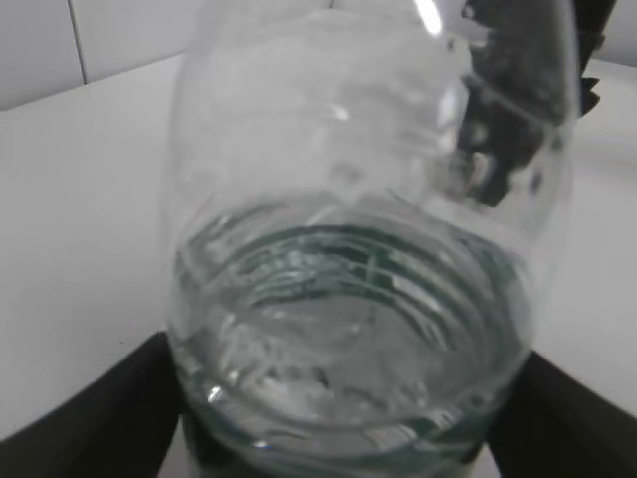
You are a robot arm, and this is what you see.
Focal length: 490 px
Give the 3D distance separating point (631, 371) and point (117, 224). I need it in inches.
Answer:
9.3
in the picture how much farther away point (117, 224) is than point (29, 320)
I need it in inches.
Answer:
2.2
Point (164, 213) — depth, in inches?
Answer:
10.2
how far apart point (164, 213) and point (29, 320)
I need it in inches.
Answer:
3.4
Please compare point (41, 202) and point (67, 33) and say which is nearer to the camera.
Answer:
point (41, 202)
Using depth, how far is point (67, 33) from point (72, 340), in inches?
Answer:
10.7
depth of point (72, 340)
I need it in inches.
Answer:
7.3
